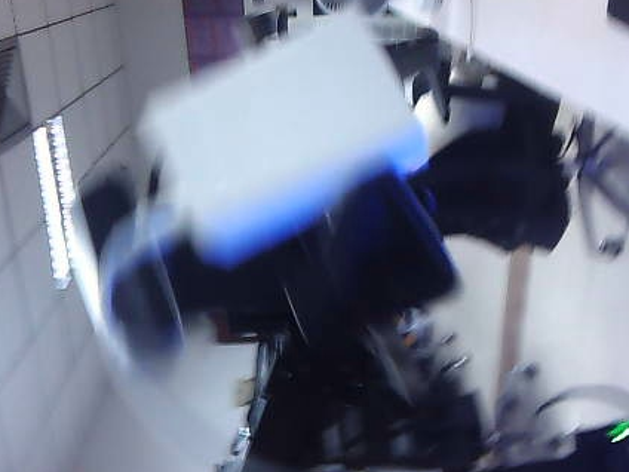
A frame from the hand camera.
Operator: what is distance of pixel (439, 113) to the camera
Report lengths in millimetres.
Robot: 1781 mm, roughly.
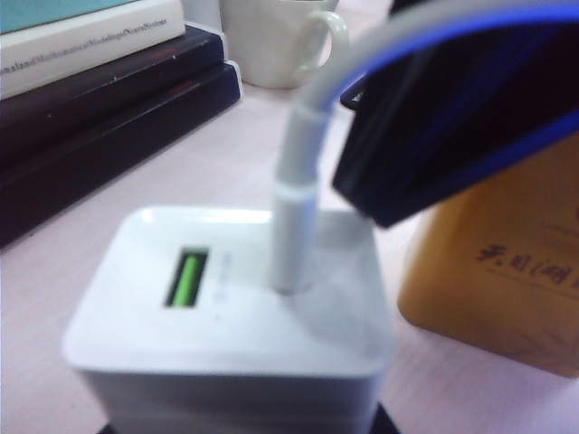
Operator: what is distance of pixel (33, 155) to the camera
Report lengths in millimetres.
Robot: 208 mm, roughly.
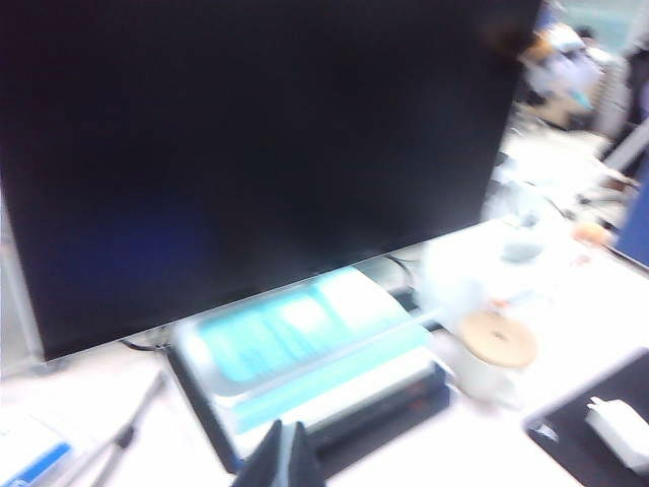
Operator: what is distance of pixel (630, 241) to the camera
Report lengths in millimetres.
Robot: 2300 mm, roughly.
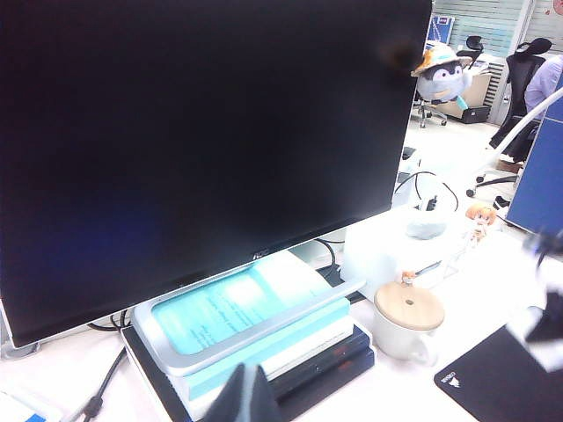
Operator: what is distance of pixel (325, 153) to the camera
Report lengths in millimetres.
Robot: 501 mm, roughly.
